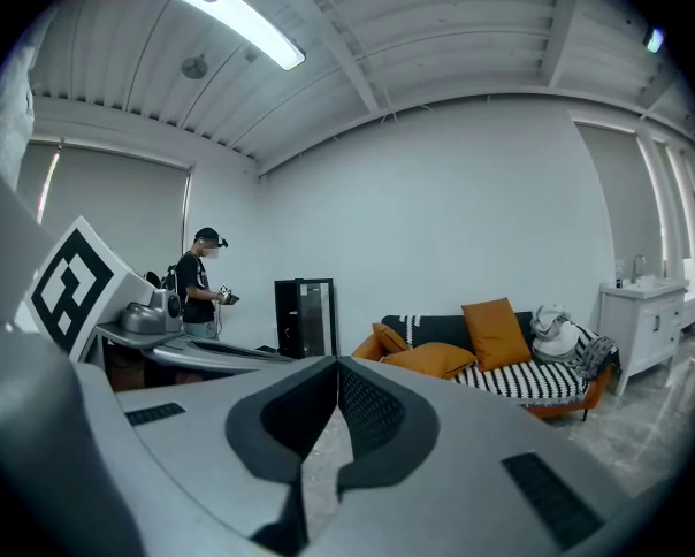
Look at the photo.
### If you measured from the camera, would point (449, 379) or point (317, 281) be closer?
point (449, 379)

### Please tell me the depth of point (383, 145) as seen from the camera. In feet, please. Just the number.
5

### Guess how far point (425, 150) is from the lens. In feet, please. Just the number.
5

